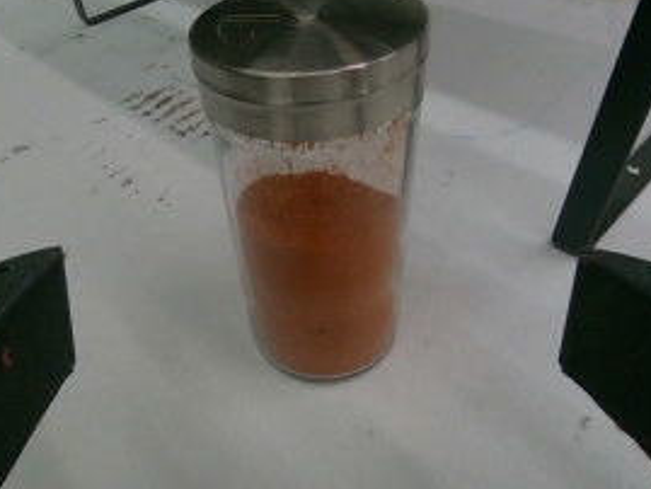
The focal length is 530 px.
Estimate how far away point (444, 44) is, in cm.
30.7
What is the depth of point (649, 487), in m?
0.128
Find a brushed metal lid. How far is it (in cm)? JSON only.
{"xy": [313, 39], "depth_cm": 9.8}
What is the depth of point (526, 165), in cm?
22.0
